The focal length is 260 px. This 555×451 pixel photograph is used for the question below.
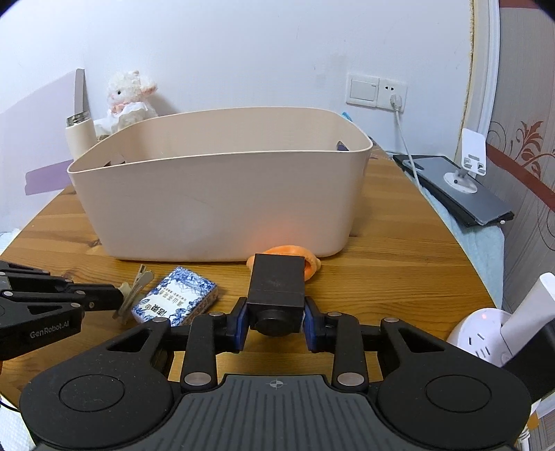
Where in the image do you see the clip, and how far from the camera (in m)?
(133, 291), 0.207 m

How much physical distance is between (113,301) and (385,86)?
2.452ft

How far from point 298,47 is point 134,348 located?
2.313 feet

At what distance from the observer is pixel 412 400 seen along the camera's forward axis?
0.149 ft

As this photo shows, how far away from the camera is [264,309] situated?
0.13 metres

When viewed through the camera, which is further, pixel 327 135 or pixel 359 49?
pixel 359 49

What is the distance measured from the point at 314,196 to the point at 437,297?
16.3 centimetres

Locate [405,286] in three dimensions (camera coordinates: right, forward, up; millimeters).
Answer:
(131, 235, -42)

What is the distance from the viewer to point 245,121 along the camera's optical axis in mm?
342

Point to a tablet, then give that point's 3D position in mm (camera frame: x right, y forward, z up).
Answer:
(454, 194), at (410, 483, 113)

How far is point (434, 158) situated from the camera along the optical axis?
2.057 ft

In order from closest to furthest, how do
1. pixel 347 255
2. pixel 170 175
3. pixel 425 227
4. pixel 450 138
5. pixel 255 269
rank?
pixel 255 269
pixel 170 175
pixel 347 255
pixel 425 227
pixel 450 138

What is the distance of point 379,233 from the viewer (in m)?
0.30

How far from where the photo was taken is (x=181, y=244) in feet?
0.76

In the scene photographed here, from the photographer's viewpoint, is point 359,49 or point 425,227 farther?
point 359,49

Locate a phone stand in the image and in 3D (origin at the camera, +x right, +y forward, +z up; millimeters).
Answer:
[468,163], at (432, 441, 181)

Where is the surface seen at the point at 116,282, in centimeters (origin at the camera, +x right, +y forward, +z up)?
(-16.9, 23.8, -4.0)

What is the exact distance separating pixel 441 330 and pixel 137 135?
447 mm

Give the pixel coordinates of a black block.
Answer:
[275,288]

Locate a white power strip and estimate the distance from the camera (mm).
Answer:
(485, 333), 149 mm

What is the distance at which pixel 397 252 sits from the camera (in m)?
0.28

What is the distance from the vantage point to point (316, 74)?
0.57 meters
